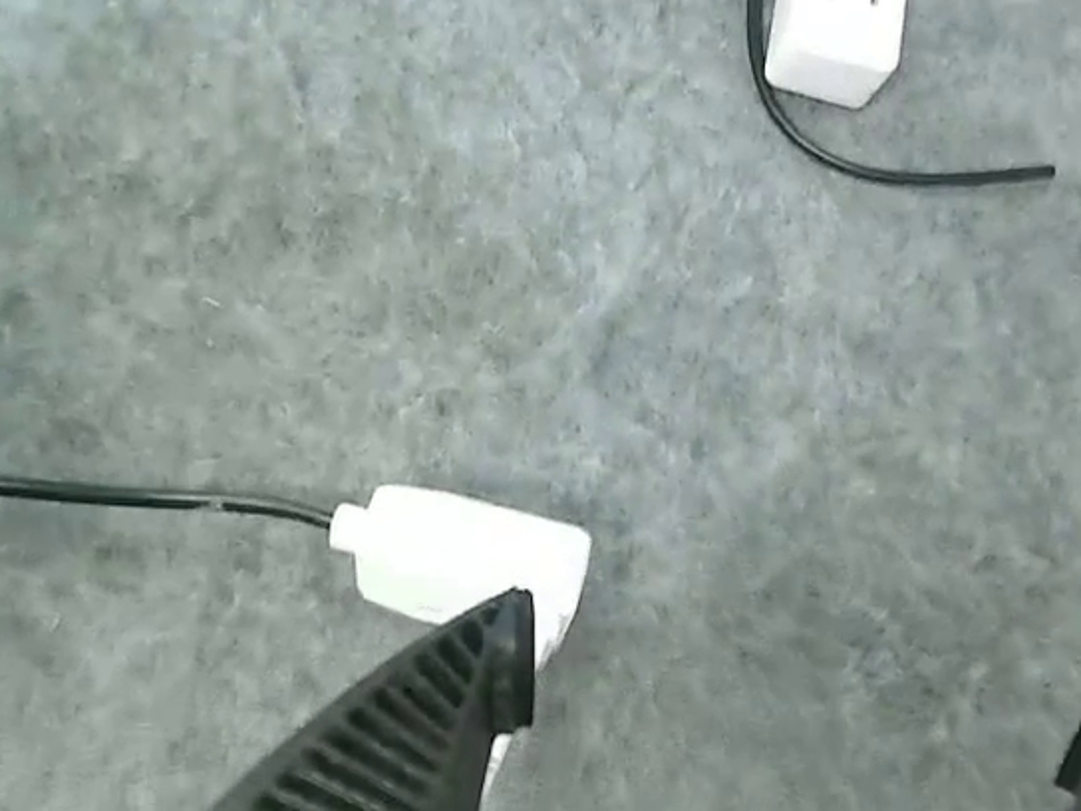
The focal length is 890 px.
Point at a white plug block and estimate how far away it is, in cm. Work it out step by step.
Location: (835, 50)
Endpoints: (768, 54), (901, 54)
Size in the image = 901 − 768 = 133 px
Real size ≈ 3.3 cm
Depth = focal length × real size / size in the image = 890 × 3.3 / 133 = 22.1 cm
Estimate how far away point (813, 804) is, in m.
0.228
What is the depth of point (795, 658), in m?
0.231
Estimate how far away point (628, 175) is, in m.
0.236
